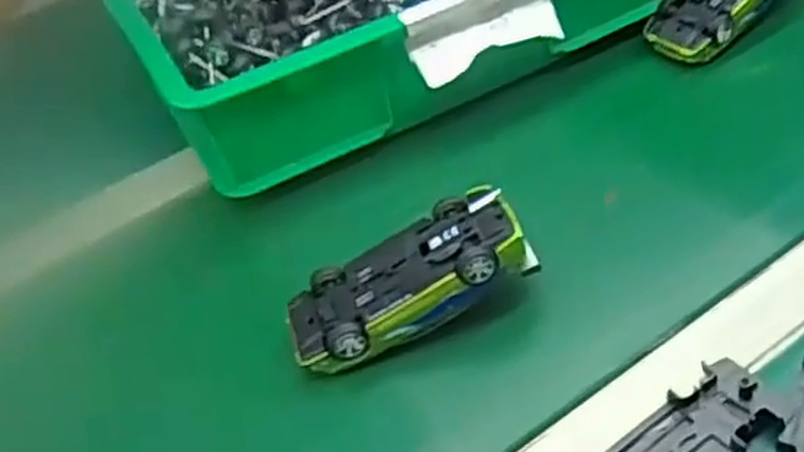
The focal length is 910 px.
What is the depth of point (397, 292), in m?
0.46
